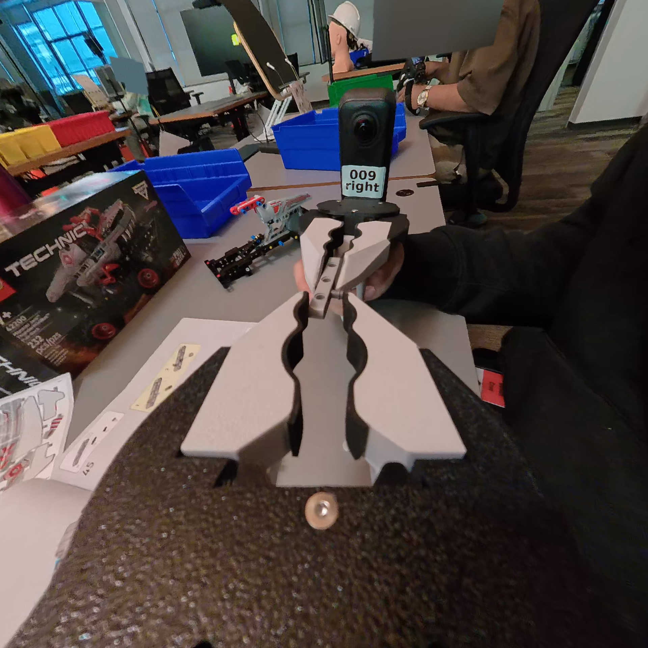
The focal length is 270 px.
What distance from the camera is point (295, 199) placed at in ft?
1.30

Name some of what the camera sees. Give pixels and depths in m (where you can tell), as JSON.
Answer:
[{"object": "half-built chassis", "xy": [252, 245], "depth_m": 0.416}, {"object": "sticker sheet", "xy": [28, 421], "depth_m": 0.273}, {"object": "blue bin", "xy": [199, 189], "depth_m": 0.656}, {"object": "open instruction booklet", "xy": [168, 368], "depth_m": 0.299}, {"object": "short grey pin", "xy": [337, 294]}]

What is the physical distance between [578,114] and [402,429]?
14.657ft

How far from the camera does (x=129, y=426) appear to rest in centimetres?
25.1

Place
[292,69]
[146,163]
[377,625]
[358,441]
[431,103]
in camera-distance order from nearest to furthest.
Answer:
[377,625] → [358,441] → [146,163] → [431,103] → [292,69]

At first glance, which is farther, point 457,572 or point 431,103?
point 431,103

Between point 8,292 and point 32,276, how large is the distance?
0.02 metres

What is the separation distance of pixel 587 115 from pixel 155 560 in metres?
4.55

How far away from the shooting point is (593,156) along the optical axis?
2.38 meters

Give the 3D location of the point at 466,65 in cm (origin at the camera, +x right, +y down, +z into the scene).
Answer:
(42.2, -76.5, 80.4)

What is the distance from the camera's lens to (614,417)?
0.590 feet

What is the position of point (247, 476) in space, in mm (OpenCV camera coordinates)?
(-16, 33, 58)

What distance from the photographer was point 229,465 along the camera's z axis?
62 mm

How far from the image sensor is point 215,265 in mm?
411

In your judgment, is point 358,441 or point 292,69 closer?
point 358,441

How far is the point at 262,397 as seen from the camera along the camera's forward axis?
3.04 inches

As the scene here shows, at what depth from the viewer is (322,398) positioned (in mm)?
248

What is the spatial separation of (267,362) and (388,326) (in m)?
0.05
